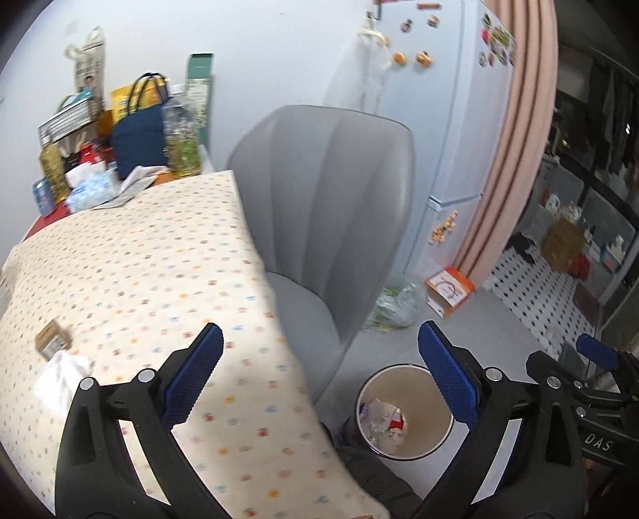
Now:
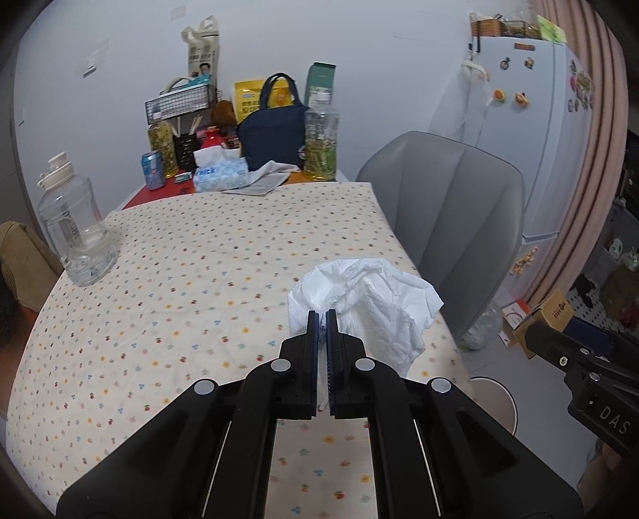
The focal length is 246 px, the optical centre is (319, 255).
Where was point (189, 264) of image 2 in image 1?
[52, 291]
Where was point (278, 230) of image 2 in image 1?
[122, 241]
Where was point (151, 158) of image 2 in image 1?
[39, 185]
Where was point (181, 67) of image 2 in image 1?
[70, 84]
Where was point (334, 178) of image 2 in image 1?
[199, 171]
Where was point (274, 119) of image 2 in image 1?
[138, 123]
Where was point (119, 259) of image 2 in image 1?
[13, 295]
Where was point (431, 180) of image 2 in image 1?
[303, 155]
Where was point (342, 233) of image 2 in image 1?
[179, 233]
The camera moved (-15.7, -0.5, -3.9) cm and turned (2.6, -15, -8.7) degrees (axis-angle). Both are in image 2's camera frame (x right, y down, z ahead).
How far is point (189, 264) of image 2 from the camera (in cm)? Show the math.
Same point in image 1: (52, 291)
Lens distortion: too large to triangulate
Depth ~ 34.3 cm
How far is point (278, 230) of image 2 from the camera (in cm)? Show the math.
Same point in image 1: (122, 241)
Lens distortion: too large to triangulate
Depth ~ 42.1 cm
